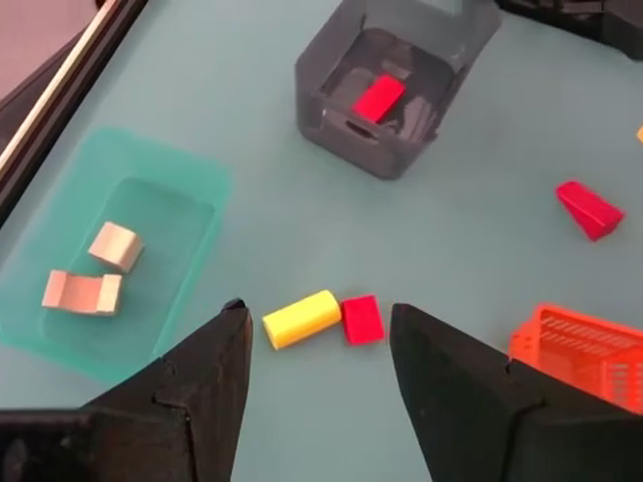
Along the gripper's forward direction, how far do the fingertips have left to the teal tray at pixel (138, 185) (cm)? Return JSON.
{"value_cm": 31.2}

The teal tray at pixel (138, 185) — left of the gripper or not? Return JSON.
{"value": true}

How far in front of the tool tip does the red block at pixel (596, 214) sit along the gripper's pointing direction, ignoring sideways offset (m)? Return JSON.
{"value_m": 0.309}

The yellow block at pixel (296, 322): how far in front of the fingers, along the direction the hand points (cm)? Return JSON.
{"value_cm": 21.6}

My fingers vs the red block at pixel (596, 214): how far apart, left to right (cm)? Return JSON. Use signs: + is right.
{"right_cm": 29.5}

